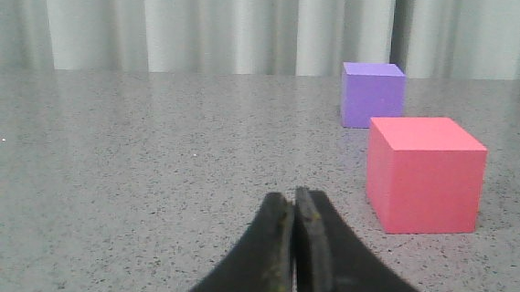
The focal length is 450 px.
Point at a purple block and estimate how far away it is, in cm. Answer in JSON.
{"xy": [372, 87], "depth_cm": 46.7}
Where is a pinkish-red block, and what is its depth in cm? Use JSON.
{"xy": [425, 161], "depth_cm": 27.9}
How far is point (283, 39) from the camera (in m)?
0.73
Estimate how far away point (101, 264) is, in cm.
26.0
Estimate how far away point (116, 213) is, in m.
0.31
